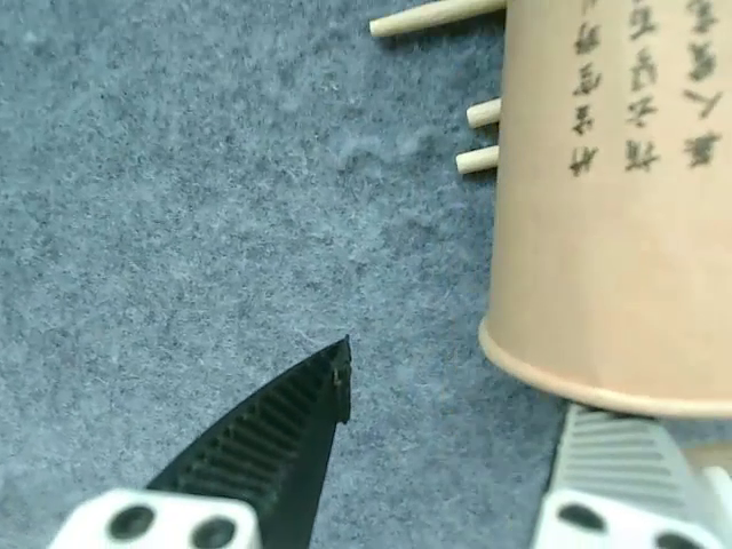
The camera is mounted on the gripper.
Give me the depth of the point at column 321, row 26. Report lengths in millimetres. Digits only.
148
Which is more close to camera, the point at column 172, row 410 or the point at column 607, row 162?
point at column 607, row 162
Can you tell how far the point at column 439, row 451 is from the camera in millimetres? Digits only.
185
Distance between the point at column 78, row 270 and the point at column 321, row 26 please
Report lengths in millimetres. Digits only.
124
